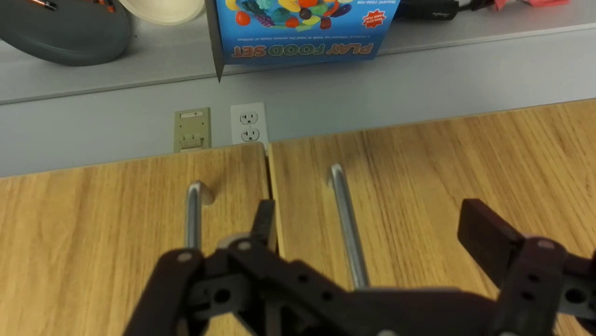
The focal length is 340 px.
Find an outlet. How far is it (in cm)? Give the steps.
Position in the image: (249, 122)
Opposite edges: (231, 127), (266, 125)
Apparent size = √((266 - 231)² + (127 - 125)²) = 35 px
Physical size ≈ 6.7 cm
Distance = focal length × physical size / apparent size = 340 × 6.7 / 35 = 65.1 cm
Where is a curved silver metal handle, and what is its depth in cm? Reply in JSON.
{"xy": [338, 182], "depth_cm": 18.1}
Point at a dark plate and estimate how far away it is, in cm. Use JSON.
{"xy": [77, 35], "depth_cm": 68.0}
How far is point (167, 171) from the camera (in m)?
0.219
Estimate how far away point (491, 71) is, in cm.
68.3
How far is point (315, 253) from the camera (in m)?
0.195
